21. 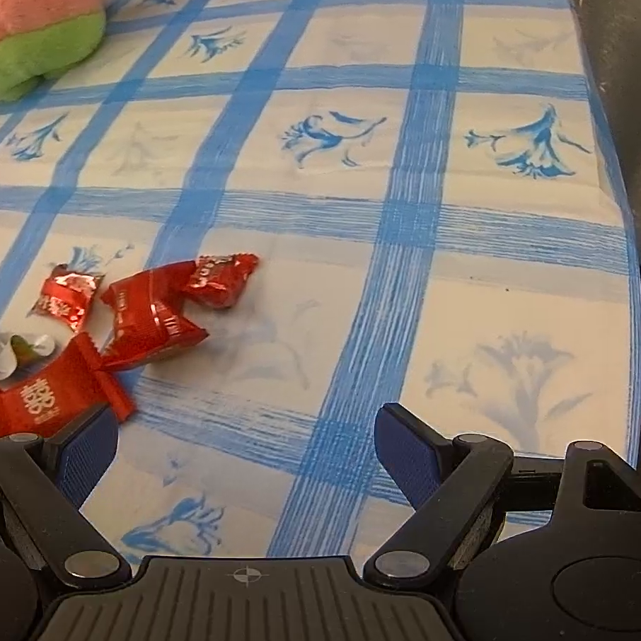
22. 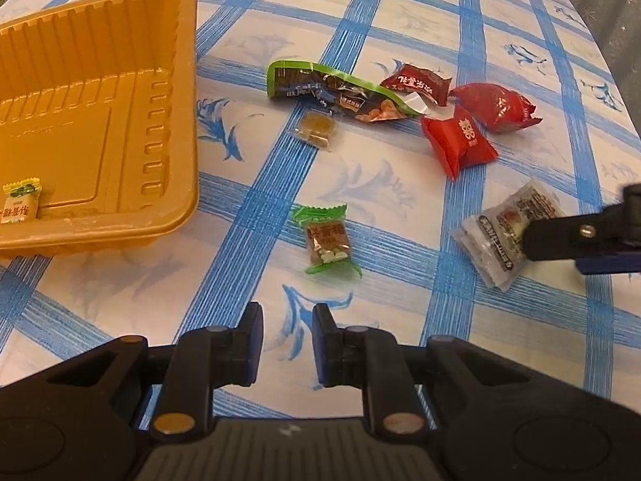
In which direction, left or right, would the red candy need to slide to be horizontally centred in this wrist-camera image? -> left
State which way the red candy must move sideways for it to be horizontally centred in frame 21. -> right
